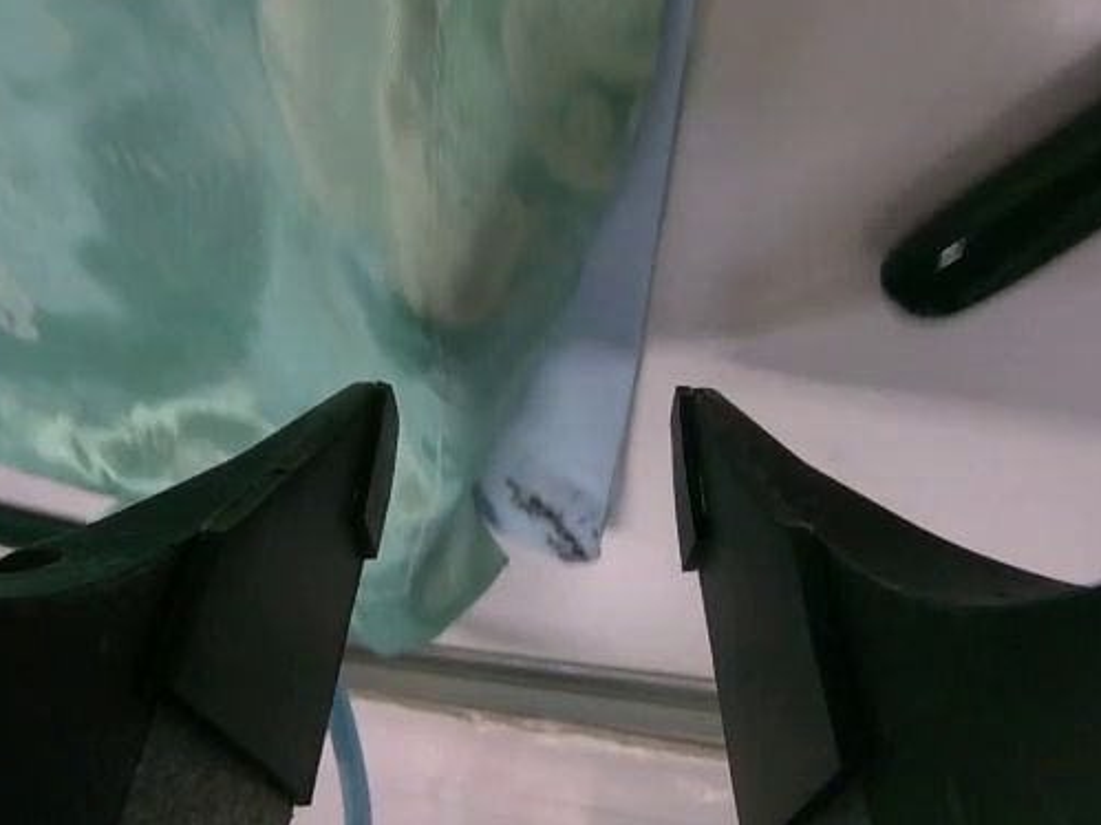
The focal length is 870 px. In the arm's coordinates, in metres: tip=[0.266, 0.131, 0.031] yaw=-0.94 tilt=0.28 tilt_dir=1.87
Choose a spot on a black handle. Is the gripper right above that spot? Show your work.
Black handle: at (1075, 188)
Where the gripper would land: (552, 346)
Gap right in the image: about 0.070 m
Gap up in the image: about 0.050 m
Image right, in the arm's axes = (cos(yaw), sin(yaw)) = (cos(-0.94), sin(-0.94)) = (0.590, -0.808)
Image up, in the arm's axes = (-sin(yaw), cos(yaw)) = (0.808, 0.590)
Move = gap right * image right + gap up * image up = 0.070 * (0.590, -0.808) + 0.050 * (0.808, 0.590) = (0.082, -0.027) m
New position = tip + move = (0.266, 0.131) + (0.082, -0.027) = (0.348, 0.104) m
Length of the move = sqrt(0.082^2 + (-0.027)^2) = 0.086 m
Lined up (within 0.02 m)? 0.086 >= 0.02, so no
